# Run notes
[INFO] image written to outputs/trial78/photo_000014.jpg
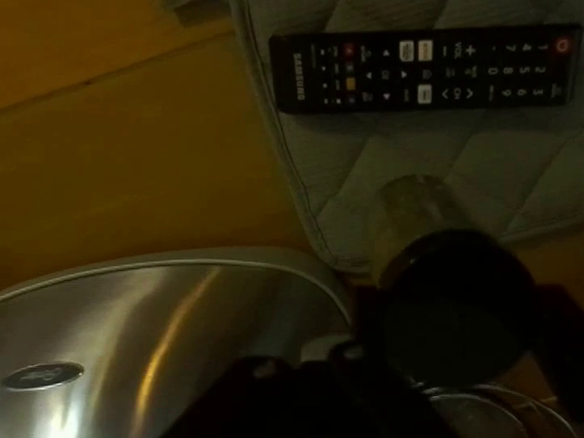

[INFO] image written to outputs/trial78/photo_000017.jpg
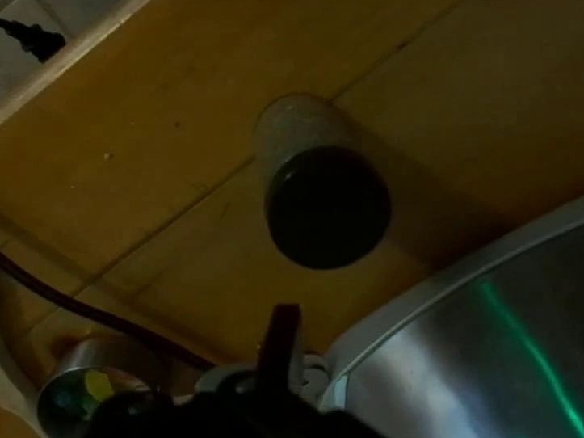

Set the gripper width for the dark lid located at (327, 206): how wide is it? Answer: 44 mm
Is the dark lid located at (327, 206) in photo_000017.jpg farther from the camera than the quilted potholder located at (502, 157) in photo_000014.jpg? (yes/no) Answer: no
